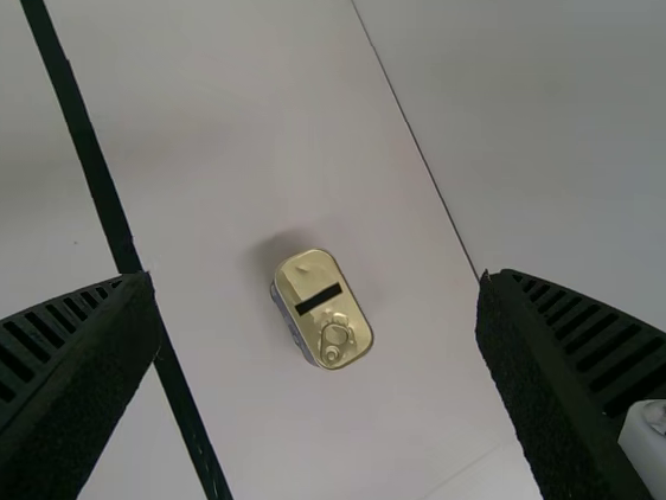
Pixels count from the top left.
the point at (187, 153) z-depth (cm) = 43.7
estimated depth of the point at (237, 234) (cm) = 43.1
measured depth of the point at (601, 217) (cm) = 34.4
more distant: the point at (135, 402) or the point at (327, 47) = point at (327, 47)
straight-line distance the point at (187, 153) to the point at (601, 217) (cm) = 35.6
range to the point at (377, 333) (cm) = 44.4
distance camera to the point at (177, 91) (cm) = 44.9
